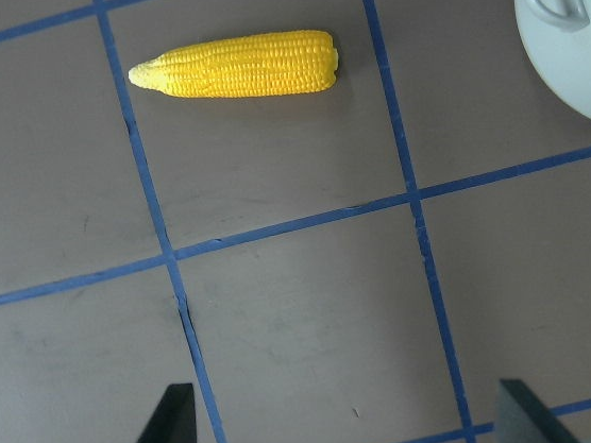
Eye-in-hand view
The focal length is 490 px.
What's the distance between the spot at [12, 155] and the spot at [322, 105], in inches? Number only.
11.9
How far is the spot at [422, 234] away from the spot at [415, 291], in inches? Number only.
2.2
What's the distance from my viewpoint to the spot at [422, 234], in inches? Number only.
18.2
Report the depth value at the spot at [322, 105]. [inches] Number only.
17.9
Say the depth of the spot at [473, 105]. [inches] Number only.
17.5
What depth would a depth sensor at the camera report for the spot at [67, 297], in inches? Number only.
19.2
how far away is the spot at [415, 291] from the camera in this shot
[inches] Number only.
18.4
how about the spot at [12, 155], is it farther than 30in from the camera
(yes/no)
No
